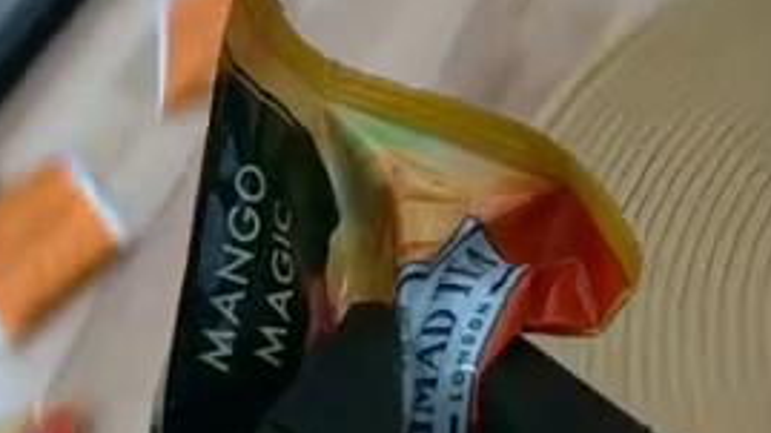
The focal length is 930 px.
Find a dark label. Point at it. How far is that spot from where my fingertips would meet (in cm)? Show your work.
Where the fingertips would meet: pixel (441, 354), depth ≈ 11.0 cm
Dark label: pixel (253, 313), depth ≈ 10.4 cm
Ahead = object depth - fingertip depth = 10.4 - 11.0 = -0.6 cm
Right of the fingertips ≈ -2.1 cm
Down from the fingertips ≈ -0.5 cm
Distance = √(ahead² + right² + down²) = √((-0.6)² + (-2.1)² + (-0.5)²) = 2.2 cm
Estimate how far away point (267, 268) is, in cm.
10.5
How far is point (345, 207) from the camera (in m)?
0.105
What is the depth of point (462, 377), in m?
0.092
